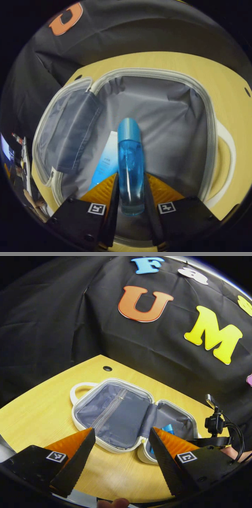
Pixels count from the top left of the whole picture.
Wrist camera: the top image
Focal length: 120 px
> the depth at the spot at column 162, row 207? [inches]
2.4in
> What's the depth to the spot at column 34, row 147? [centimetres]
28.6cm
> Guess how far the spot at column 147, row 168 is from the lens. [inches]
6.5in
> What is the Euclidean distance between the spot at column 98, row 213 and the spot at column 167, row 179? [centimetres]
12.4cm
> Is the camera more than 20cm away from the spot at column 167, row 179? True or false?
False
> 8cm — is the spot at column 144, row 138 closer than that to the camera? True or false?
False
